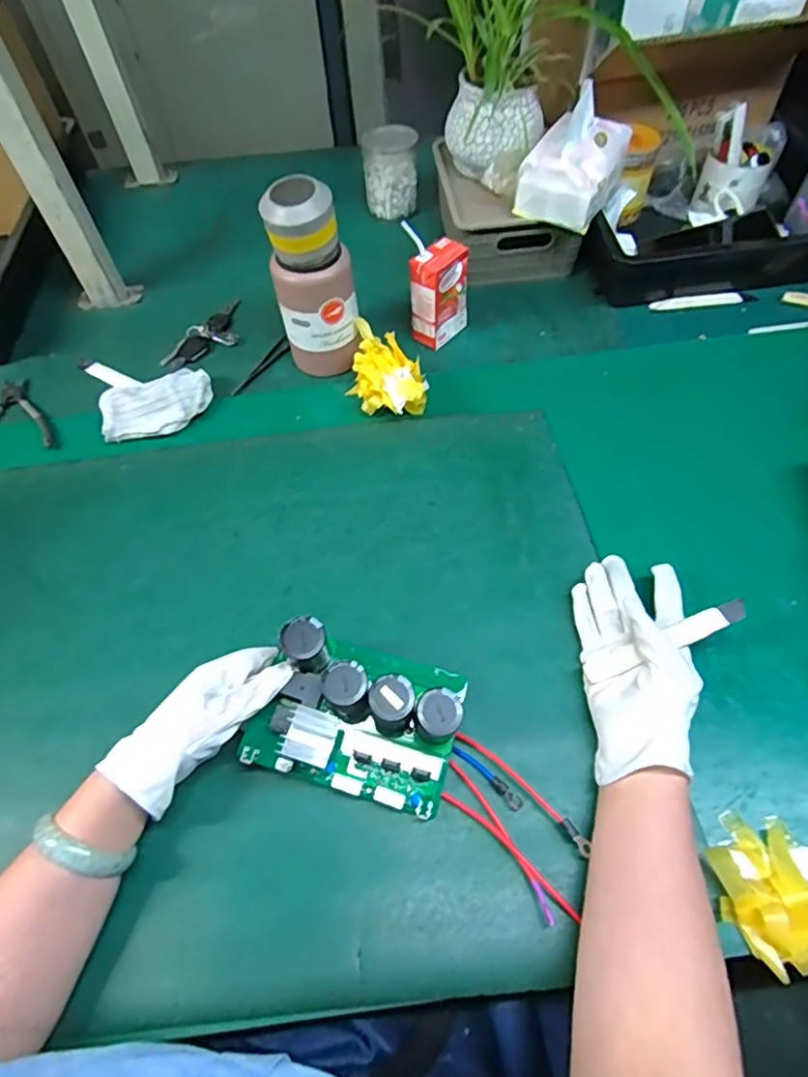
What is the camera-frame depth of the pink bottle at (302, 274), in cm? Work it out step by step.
Opposite edges: (288, 174), (338, 375)
True size parallel to the image plane ≈ 22.8 cm
Apparent size = √((338 - 288)² + (375 - 174)²) = 207 px
Focal length ≈ 580 px
Distance from the camera = focal length · true size / apparent size = 580 · 22.8 / 207 = 63.9 cm
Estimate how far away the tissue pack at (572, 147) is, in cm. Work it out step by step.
Opposite edges: (594, 100), (512, 213)
True size parallel to the image plane ≈ 16.8 cm
Apparent size = √((594 - 512)² + (213 - 100)²) = 140 px
Distance from the camera = focal length · true size / apparent size = 580 · 16.8 / 140 = 69.6 cm
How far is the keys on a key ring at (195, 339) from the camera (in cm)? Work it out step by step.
Opposite edges: (160, 364), (239, 301)
True size parallel to the image plane ≈ 13.5 cm
Apparent size = √((239 - 160)² + (364 - 301)²) = 101 px
Distance from the camera = focal length · true size / apparent size = 580 · 13.5 / 101 = 77.5 cm
